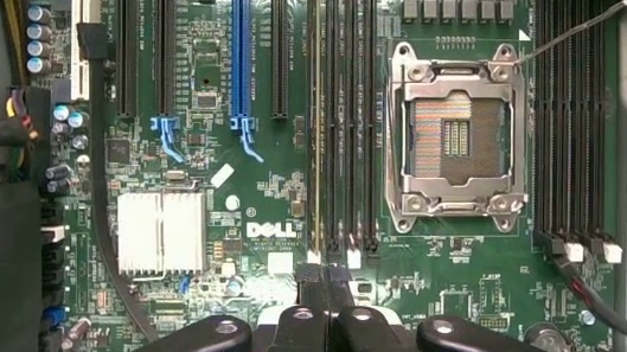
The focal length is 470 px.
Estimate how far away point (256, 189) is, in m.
0.253
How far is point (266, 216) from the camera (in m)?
0.253
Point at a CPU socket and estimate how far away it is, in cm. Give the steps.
Location: (456, 113)
Edges: (454, 61), (456, 215)
Size in pixels = sqrt((456 - 454)^2 + (215 - 61)^2) = 154 px
Actual size ≈ 8.3 cm
Depth = focal length * actual size / size in pixels = 470 * 8.3 / 154 = 25.3 cm
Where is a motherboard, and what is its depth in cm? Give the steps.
Location: (330, 97)
Edges: (54, 126), (614, 110)
Size in pixels = sqrt((614 - 54)^2 + (126 - 110)^2) = 560 px
Actual size ≈ 30.1 cm
Depth = focal length * actual size / size in pixels = 470 * 30.1 / 560 = 25.3 cm
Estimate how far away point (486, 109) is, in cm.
25.2
